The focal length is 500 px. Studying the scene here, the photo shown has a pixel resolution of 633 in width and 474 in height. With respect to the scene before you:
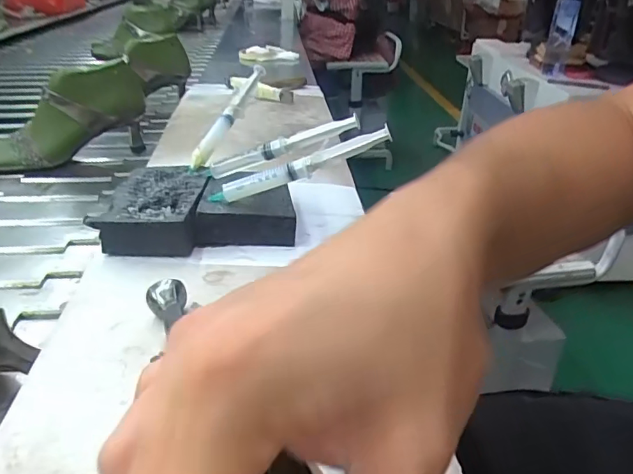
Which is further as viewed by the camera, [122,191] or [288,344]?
[122,191]

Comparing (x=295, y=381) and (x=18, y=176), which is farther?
(x=18, y=176)

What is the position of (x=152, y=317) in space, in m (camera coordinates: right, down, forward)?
(-0.117, 0.057, 0.358)

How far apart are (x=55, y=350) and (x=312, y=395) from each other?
279 millimetres

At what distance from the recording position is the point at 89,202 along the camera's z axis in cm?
66.1

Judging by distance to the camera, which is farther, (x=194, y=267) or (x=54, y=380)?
(x=194, y=267)

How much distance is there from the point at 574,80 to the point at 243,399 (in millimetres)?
1627

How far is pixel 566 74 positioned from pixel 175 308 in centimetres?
148.7

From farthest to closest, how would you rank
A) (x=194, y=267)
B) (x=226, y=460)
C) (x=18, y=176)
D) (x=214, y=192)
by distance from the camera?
(x=18, y=176)
(x=214, y=192)
(x=194, y=267)
(x=226, y=460)

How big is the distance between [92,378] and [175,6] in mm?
2080

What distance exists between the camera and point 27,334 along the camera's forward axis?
42.5 cm

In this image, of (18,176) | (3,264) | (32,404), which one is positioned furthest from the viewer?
(18,176)

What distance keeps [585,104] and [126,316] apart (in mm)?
340

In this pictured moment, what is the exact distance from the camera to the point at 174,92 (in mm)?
1051

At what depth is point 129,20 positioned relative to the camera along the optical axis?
4.807 feet

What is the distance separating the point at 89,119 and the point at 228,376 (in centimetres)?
71.0

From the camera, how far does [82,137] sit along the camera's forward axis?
2.473ft

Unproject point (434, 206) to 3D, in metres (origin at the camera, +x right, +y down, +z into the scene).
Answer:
(0.039, -0.010, 0.168)

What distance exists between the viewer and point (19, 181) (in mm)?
712

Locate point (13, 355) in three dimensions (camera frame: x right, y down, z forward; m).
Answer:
(-0.216, 0.085, 0.358)

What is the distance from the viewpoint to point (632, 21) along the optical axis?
122.6cm

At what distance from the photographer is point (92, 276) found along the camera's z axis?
16.53 inches

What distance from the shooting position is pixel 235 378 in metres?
0.121
